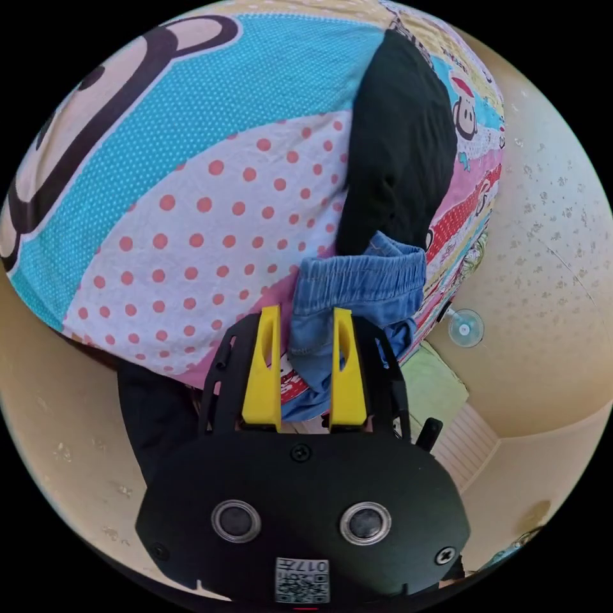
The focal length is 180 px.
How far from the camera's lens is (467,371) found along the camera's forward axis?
6.652 ft

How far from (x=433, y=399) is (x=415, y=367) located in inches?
24.13

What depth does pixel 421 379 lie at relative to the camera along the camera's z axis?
7.752 feet

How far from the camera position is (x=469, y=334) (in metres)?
1.391

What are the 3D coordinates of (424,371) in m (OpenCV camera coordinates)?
(1.810, 0.924, 2.396)

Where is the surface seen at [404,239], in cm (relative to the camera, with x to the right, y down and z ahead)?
(15.1, -11.7, 25.0)

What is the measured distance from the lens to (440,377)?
7.577ft

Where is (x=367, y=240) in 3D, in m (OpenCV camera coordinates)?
(0.062, -0.077, 0.178)

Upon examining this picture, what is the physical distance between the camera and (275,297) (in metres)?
0.184

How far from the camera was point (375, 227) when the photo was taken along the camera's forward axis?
16.8cm

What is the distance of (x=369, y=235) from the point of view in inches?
6.86

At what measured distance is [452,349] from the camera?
213.9cm

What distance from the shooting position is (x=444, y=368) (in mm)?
2345

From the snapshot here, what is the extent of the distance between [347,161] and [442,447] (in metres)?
3.780

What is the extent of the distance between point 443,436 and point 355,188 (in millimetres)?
3710
